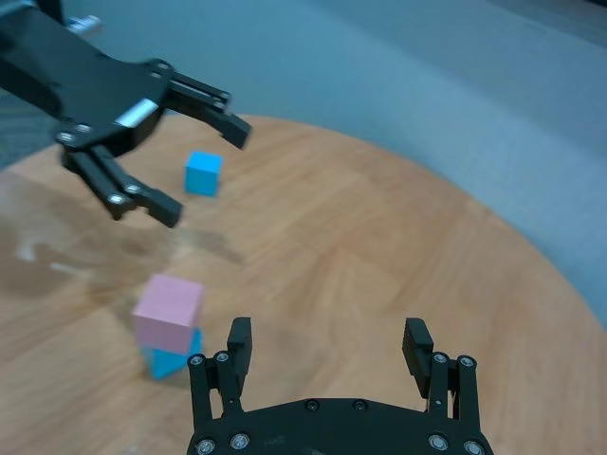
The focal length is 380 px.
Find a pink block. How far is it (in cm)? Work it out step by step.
Position in the image: (169, 311)
Edge pixels: (156, 347), (176, 278)
Apparent size = √((176 − 156)² + (347 − 278)²) = 72 px
Real size ≈ 4.0 cm
Depth = focal length × real size ÷ apparent size = 380 × 4.0 ÷ 72 = 21.1 cm
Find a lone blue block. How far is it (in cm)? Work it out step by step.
Position in the image: (203, 173)
Edge pixels: (199, 194), (205, 152)
Apparent size = √((205 − 199)² + (194 − 152)²) = 42 px
Real size ≈ 4.2 cm
Depth = focal length × real size ÷ apparent size = 380 × 4.2 ÷ 42 = 38.0 cm
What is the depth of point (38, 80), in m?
0.20
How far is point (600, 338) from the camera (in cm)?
36.2
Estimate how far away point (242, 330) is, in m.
0.15
